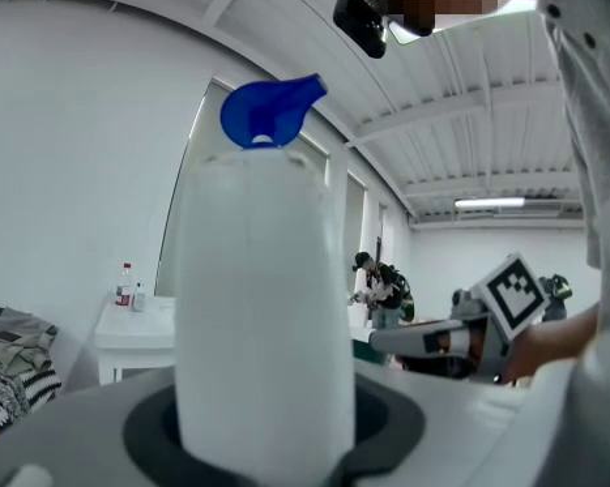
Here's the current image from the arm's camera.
Of the bottle @ (x=265, y=314) and point (x=392, y=256), the one with the larger depth is point (x=392, y=256).
The range from the camera to point (x=90, y=199) is 0.61 m.
The picture puts point (x=438, y=158) at a depth of 2.58 m.
Checking point (x=158, y=283) against point (x=422, y=171), the farther from the camera turns out to be point (x=422, y=171).
From where the picture was taken, point (x=395, y=255) is about 3.58 m away.
Point (x=109, y=161) is at a depth of 0.67 m.
The distance from point (x=109, y=161) to the bottle @ (x=265, y=314) is 1.23 m.
A string stretched from point (x=158, y=283) to point (x=395, y=255) would measure 3.65 m.
